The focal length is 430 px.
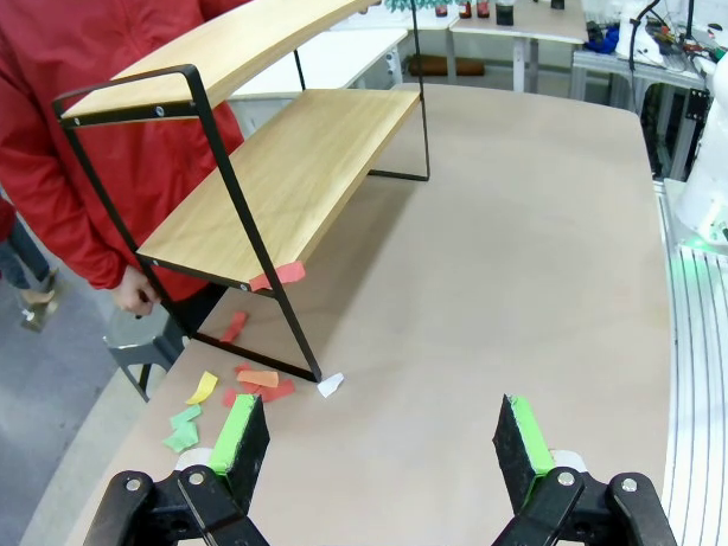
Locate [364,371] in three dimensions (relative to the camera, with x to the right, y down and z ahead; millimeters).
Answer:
(1, 112, 483)

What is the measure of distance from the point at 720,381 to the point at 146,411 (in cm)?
84.8

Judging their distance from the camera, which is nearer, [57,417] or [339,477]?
[339,477]

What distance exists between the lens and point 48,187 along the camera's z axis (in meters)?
0.489

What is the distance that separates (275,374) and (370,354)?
0.379ft

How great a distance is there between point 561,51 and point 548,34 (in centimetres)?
151.7

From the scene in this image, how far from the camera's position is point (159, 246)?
1.439 ft

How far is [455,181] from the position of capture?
0.699 m

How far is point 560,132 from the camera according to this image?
77.3 cm

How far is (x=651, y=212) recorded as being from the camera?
0.583 meters

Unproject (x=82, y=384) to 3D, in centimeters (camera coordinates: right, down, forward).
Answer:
(-135.4, 52.9, 171.0)

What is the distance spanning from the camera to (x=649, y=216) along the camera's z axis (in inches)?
22.80

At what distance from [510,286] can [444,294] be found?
8.8 cm

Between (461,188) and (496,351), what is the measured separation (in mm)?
310

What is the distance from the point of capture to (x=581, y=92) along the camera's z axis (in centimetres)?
167.0

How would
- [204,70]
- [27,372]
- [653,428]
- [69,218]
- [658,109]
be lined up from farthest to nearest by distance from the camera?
[658,109] > [27,372] > [69,218] > [653,428] > [204,70]

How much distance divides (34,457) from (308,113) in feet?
6.589

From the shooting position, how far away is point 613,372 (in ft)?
1.387

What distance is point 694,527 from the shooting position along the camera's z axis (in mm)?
374

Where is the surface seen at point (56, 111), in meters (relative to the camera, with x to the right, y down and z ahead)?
(-0.289, -0.151, 0.310)

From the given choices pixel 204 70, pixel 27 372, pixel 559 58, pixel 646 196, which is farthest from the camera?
pixel 559 58

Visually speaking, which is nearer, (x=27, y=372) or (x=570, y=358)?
(x=570, y=358)
